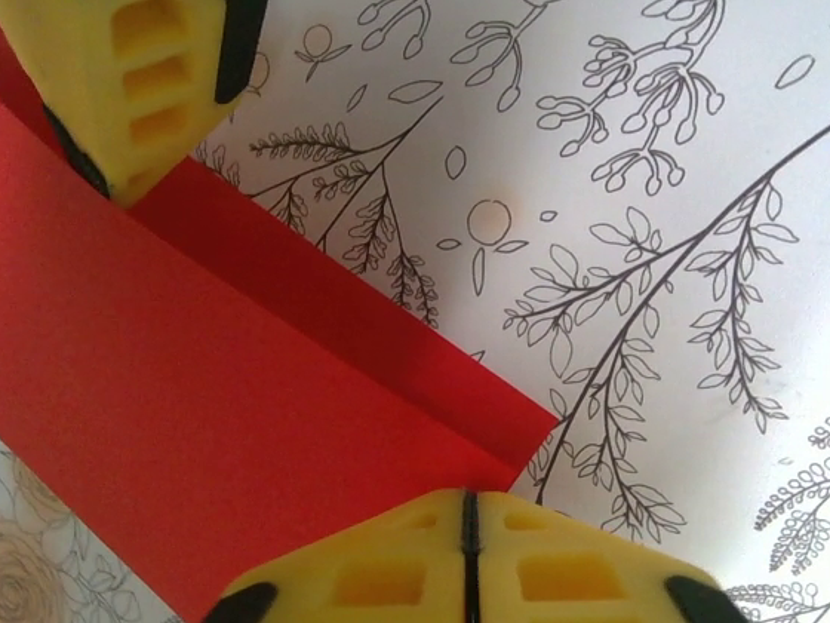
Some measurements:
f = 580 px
Input: From the gripper's perspective, how far above or below its aim is the sheet at (630,171)? Round it.
Output: 5 cm up
Input: Q: lateral offset of the sheet at (630,171) from the end effector's fingertips. Round it.
Output: 3 cm to the right
Input: Along the tool's pointing axis, how far past the tip is the sheet at (630,171)? Round it.
Output: Approximately 4 cm
